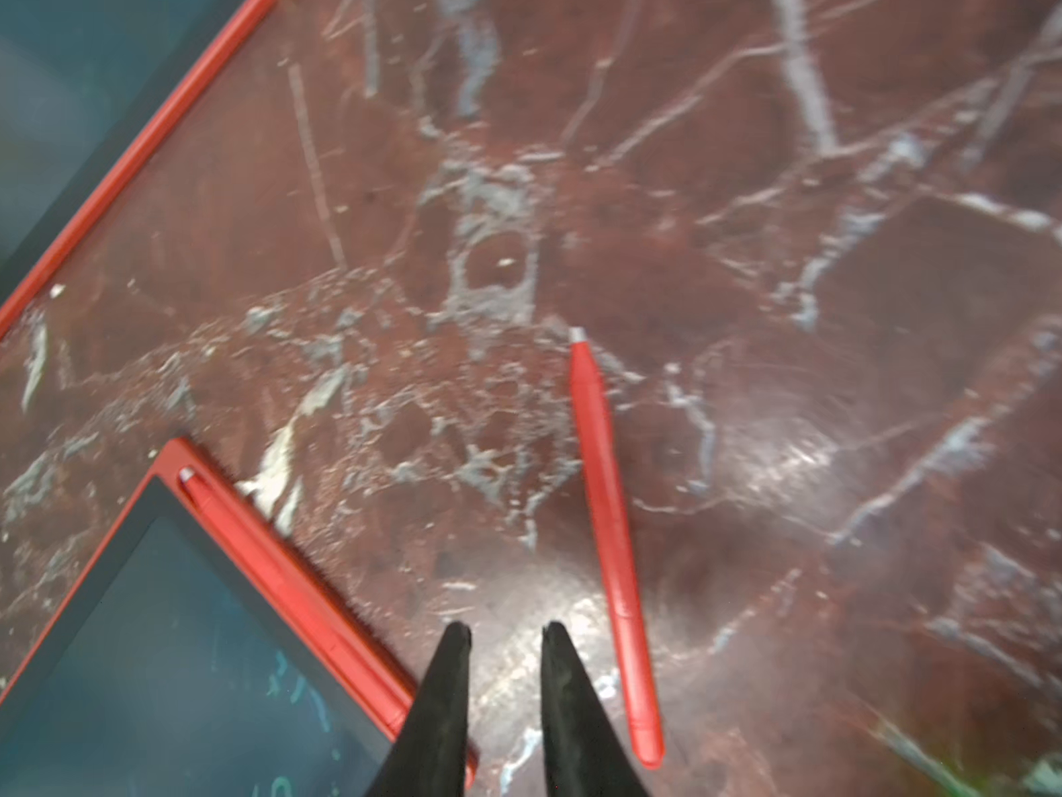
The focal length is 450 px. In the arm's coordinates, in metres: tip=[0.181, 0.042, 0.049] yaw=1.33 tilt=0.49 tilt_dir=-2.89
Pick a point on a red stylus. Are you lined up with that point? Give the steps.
Red stylus: at (604, 490)
Where the gripper would land: (537, 565)
Error right in the picture ≈ 0.019 m
Error up in the picture ≈ 0.023 m
Picture right, in the arm's axes = (cos(yaw), sin(yaw)) = (cos(1.33), sin(1.33)) = (0.238, 0.971)
Picture up, in the arm's axes = (-sin(yaw), cos(yaw)) = (-0.971, 0.238)
Move = error right × picture right + error up × picture up = 0.019 × (0.238, 0.971) + 0.023 × (-0.971, 0.238) = (-0.018, 0.024) m
Target = tip + move = (0.181, 0.042) + (-0.018, 0.024) = (0.163, 0.066) m
Length of the move = √((-0.018)² + 0.024²) = 0.030 m
Lined up (within 0.02 m)? 0.030 ≥ 0.02, so no
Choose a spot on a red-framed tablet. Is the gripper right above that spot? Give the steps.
Red-framed tablet: at (31, 93)
Where the gripper would land: (537, 565)
Error right in the picture ≈ -0.179 m
Error up in the picture ≈ 0.143 m
Picture right, in the arm's axes = (cos(yaw), sin(yaw)) = (cos(1.33), sin(1.33)) = (0.238, 0.971)
Picture up, in the arm's axes = (-sin(yaw), cos(yaw)) = (-0.971, 0.238)
Move = error right × picture right + error up × picture up = -0.179 × (0.238, 0.971) + 0.143 × (-0.971, 0.238) = (-0.181, -0.140) m
Target = tip + move = (0.181, 0.042) + (-0.181, -0.140) = (0.000, -0.098) m
Length of the move = √((-0.181)² + (-0.140)²) = 0.229 m
Lined up (within 0.02 m)? 0.229 ≥ 0.02, so no
